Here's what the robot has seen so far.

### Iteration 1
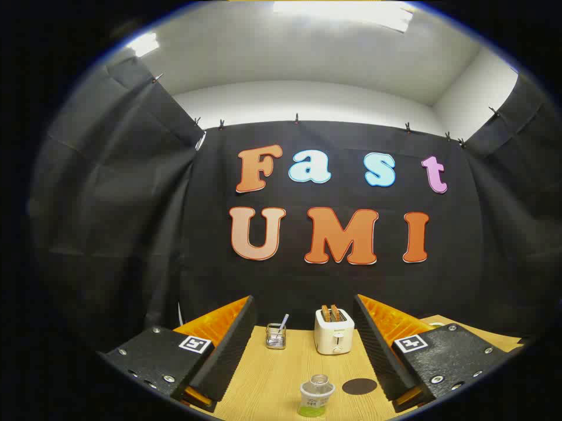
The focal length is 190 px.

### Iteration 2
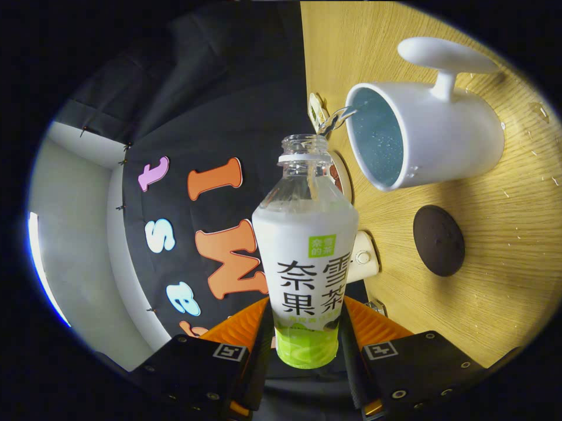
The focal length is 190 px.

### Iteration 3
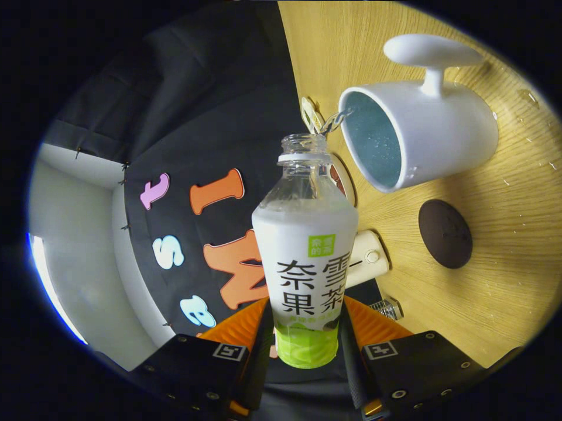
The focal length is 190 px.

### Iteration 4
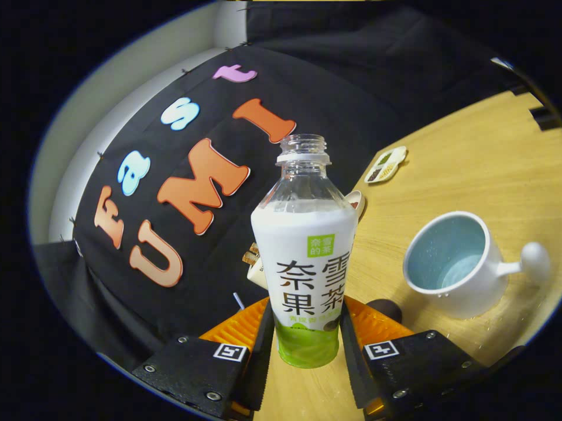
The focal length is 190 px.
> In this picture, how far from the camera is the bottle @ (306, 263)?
About 3.4 in
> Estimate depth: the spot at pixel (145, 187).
About 25.2 in
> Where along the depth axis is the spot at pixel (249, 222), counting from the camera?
About 25.8 in
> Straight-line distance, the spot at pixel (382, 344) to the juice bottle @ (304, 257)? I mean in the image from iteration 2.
About 2.5 in
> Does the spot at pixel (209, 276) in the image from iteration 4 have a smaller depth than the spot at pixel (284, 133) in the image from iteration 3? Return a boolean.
True
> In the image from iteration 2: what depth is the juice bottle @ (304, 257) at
About 3.3 in
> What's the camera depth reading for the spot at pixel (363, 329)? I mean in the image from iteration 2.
About 3.2 in
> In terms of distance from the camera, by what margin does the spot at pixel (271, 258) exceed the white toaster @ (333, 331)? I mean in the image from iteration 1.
About 14.4 in
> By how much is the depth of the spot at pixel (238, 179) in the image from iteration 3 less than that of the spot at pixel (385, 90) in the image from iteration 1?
34.4 in
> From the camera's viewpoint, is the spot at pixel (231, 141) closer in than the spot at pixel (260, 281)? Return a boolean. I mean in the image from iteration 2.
False
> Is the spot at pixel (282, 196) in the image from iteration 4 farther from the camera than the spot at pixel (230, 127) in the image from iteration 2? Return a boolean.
False
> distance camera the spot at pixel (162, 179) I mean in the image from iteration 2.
About 32.5 in
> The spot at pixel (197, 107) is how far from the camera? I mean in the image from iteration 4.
About 27.0 in
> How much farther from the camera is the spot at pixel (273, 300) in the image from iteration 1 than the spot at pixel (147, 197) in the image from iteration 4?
5.0 in
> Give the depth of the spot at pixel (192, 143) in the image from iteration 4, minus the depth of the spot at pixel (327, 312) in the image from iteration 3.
22.3 in
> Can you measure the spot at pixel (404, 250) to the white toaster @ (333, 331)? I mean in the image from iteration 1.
About 20.7 in
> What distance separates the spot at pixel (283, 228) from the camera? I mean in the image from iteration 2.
About 3.3 in
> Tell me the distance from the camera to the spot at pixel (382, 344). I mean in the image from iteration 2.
About 2.2 in
